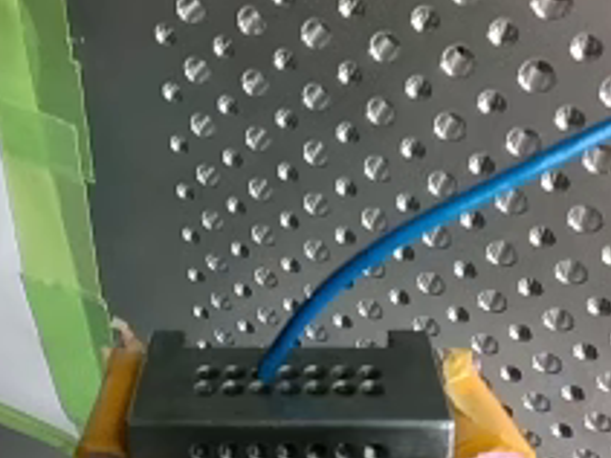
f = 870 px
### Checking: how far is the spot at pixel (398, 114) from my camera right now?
~24.9 cm

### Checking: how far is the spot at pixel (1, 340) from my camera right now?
~42.9 cm

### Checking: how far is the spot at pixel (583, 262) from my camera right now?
~25.4 cm

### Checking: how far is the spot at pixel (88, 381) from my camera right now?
~41.6 cm

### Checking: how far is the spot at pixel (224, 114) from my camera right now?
~27.5 cm

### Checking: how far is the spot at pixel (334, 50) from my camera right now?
~24.4 cm

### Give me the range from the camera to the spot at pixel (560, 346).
~27.7 cm

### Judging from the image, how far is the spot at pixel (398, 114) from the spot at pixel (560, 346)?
~9.2 cm

